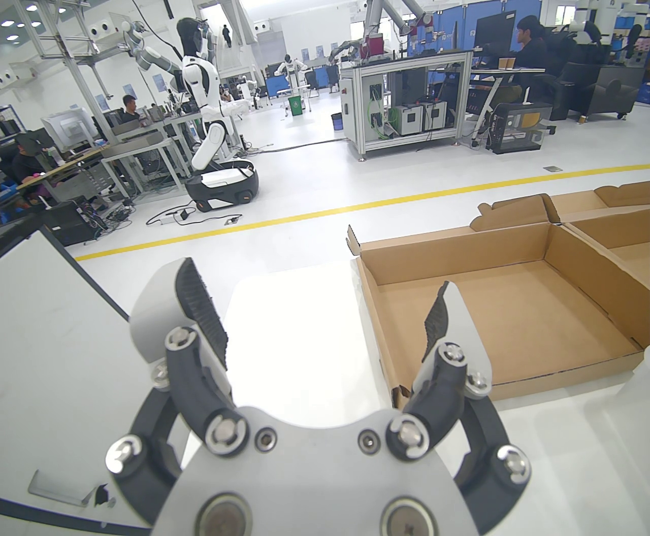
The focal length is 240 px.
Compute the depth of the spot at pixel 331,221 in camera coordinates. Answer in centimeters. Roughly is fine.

It's about 196 cm away.

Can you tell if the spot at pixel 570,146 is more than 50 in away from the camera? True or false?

True

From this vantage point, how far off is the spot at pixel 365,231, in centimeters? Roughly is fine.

The camera is 178 cm from the spot at pixel 365,231.

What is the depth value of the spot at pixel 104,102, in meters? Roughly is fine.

Its depth is about 3.56 m.

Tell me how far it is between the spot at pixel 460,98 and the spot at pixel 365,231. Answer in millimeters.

About 2167 mm.

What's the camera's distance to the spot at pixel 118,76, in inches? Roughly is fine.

The camera is 153 in from the spot at pixel 118,76.

